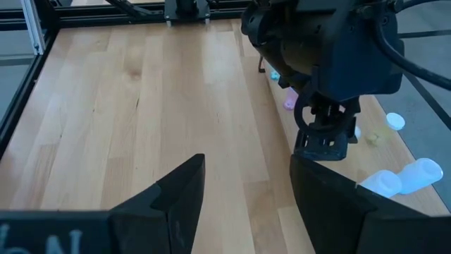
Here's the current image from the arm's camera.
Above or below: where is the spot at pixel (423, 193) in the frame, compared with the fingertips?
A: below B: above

A

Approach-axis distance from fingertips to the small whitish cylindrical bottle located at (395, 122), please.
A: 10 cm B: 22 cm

B

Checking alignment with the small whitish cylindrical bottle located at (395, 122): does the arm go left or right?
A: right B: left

A

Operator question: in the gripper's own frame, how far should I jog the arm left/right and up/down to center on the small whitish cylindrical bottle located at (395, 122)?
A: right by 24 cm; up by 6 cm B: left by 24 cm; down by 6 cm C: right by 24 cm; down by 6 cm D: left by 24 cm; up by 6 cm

C

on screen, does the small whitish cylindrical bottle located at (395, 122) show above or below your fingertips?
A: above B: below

A

